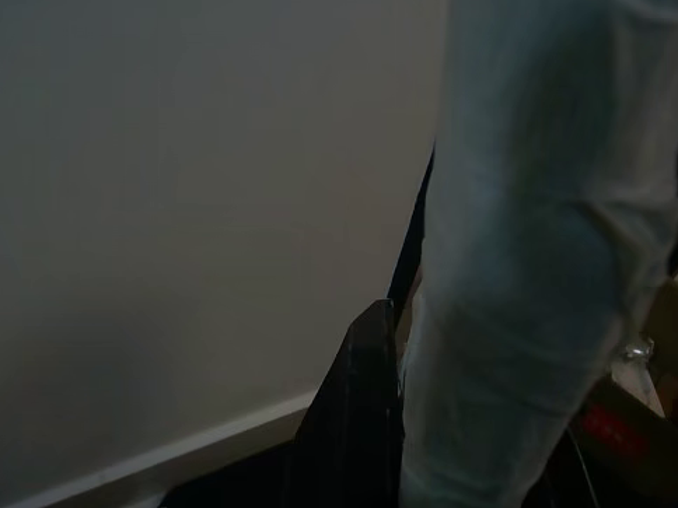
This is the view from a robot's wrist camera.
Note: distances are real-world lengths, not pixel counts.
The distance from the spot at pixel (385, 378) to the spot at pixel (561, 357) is 2 centimetres.
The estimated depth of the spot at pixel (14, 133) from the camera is 33 centimetres.
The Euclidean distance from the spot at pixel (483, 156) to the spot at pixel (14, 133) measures 34 centimetres.
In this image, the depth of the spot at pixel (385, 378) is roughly 7 centimetres.
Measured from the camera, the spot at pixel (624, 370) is 89 centimetres away.
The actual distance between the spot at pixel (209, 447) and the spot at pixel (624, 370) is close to 65 centimetres.
